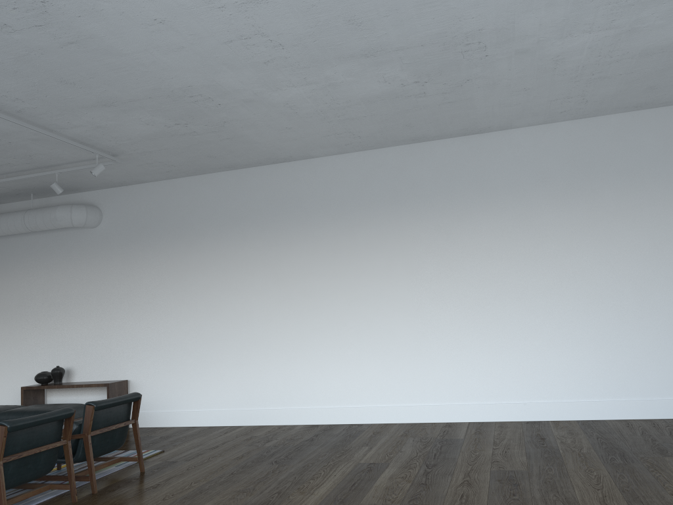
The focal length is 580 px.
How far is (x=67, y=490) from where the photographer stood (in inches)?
183

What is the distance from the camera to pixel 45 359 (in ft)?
26.5

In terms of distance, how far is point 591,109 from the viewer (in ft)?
20.1

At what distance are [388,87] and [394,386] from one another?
3.38 meters

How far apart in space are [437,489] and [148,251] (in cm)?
520

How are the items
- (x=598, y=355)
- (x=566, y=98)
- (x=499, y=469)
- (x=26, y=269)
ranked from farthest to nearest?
(x=26, y=269) > (x=598, y=355) > (x=566, y=98) > (x=499, y=469)

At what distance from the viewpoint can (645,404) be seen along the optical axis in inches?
235

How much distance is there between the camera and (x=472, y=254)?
6595mm

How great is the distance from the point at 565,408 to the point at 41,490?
4.96 m

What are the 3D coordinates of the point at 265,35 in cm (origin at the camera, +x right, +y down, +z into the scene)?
(-50, -152, 409)

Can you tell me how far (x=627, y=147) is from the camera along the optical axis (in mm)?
6246

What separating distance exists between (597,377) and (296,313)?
3.42 metres

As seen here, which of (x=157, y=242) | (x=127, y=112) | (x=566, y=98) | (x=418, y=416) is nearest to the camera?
(x=127, y=112)

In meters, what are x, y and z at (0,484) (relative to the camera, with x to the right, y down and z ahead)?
(-2.17, 1.50, 3.77)

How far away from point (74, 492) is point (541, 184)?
536 cm

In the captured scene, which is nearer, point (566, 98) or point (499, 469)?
point (499, 469)

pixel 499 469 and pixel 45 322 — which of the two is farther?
pixel 45 322

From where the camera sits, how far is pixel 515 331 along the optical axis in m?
6.39

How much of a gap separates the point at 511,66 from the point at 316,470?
12.2 ft

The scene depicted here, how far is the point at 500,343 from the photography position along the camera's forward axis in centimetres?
642

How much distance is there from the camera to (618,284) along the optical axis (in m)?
6.14

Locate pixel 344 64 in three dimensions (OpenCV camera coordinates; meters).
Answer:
(0.06, -1.50, 4.63)

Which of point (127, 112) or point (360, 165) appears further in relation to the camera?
point (360, 165)
